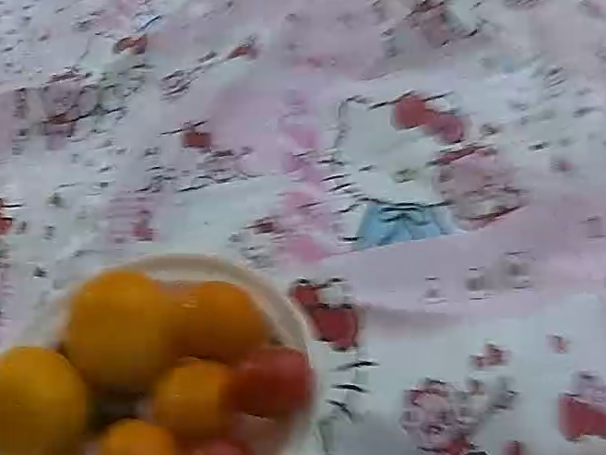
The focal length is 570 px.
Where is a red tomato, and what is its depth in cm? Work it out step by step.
Pixel: (271, 382)
Edges: (233, 383), (312, 383)
Size in pixels = 312 - 233 = 79 px
Real size: about 3.4 cm
Depth = focal length * real size / size in pixels = 570 * 3.4 / 79 = 24.5 cm
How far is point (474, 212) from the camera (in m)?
0.284
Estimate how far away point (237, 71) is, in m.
0.397
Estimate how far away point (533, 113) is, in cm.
29.7
